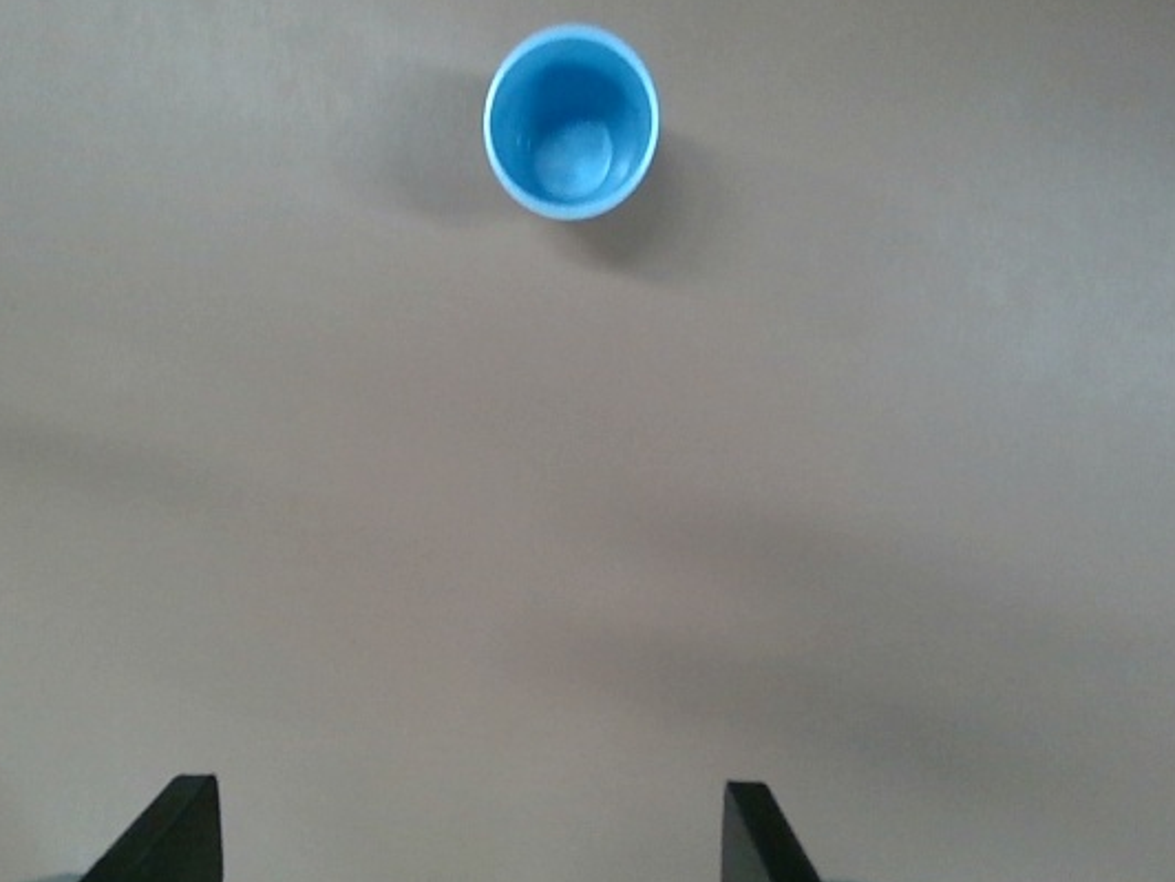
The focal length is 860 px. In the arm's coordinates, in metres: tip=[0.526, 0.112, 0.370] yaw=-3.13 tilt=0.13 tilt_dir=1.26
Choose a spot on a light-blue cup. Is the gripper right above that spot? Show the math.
Light-blue cup: pixel (570, 98)
Spot straight below the gripper: (535, 446)
Gap right in the image ≈ 0.022 m
Gap up in the image ≈ 0.188 m
Image right, in the arm's axes = (cos(yaw), sin(yaw)) = (cos(-3.13), sin(-3.13)) = (-1.000, -0.012)
Image up, in the arm's axes = (-sin(yaw), cos(yaw)) = (0.012, -1.000)
Move = gap right × image right + gap up × image up = 0.022 × (-1.000, -0.012) + 0.188 × (0.012, -1.000) = (-0.020, -0.188) m
New position = tip + move = (0.526, 0.112) + (-0.020, -0.188) = (0.506, -0.076) m
Distance to move = √((-0.020)² + (-0.188)²) = 0.189 m
Lined up (within 0.02 m)? 0.189 ≥ 0.02, so no
